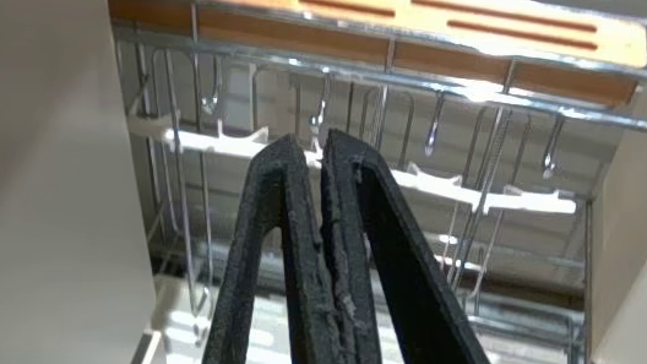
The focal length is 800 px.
(1) Find the depth of the point at x=27, y=215. Tell me briefly.
Solution: The depth at the point at x=27, y=215 is 294 millimeters.
(2) Depth to the point at x=507, y=88, please. Use a full sentence.
Solution: Looking through the camera, the point at x=507, y=88 is about 508 millimeters away.
(3) How far is the point at x=523, y=360 from where the picture was taken? Use a full sentence.
Solution: Looking through the camera, the point at x=523, y=360 is about 941 millimeters away.
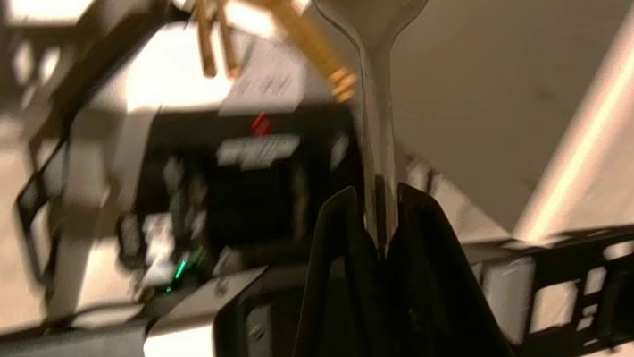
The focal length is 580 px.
(4) Find the depth of the point at x=156, y=126. Tell me briefly.
Solution: The depth at the point at x=156, y=126 is 709 millimeters.
(5) Depth to the point at x=12, y=292, please. Use a full sentence.
Solution: Looking through the camera, the point at x=12, y=292 is about 989 millimeters away.
(6) How far is the point at x=139, y=341 from where the picture was taken? Use a full sentence.
Solution: Looking through the camera, the point at x=139, y=341 is about 426 millimeters away.
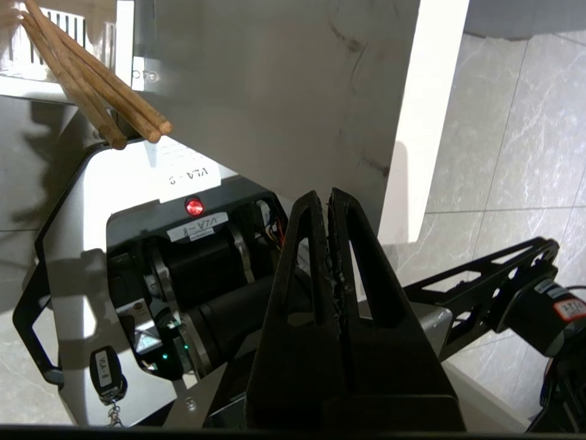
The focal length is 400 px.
(7) Find the depth of the point at x=549, y=304. Tell me briefly.
Solution: The depth at the point at x=549, y=304 is 471 millimeters.
(8) Depth to the point at x=59, y=410, please. Use a full sentence.
Solution: Looking through the camera, the point at x=59, y=410 is about 873 millimeters away.
(9) How far is the point at x=258, y=297 from where the picture was taken? Use a full sentence.
Solution: Looking through the camera, the point at x=258, y=297 is about 513 millimeters away.
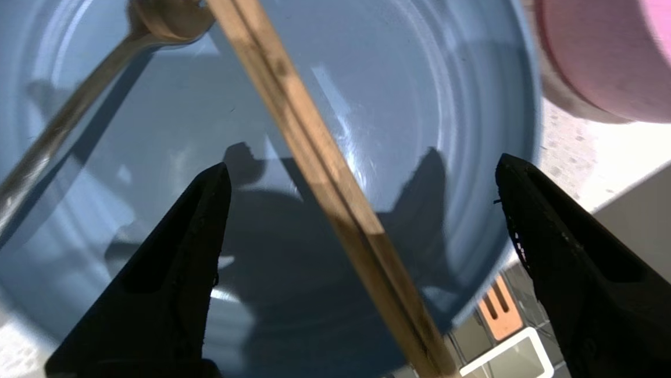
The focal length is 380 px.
(10) Find the depth of the fork near x=82, y=101. Tell me briefly.
Solution: The depth at the fork near x=82, y=101 is 148 millimeters.
(11) Depth to the chopsticks near x=320, y=170, please. Use a full sentence.
Solution: Looking through the camera, the chopsticks near x=320, y=170 are about 140 millimeters away.
(12) How far is the point at x=576, y=131 from where the picture was taken? Use a full sentence.
Solution: Looking through the camera, the point at x=576, y=131 is about 188 millimeters away.
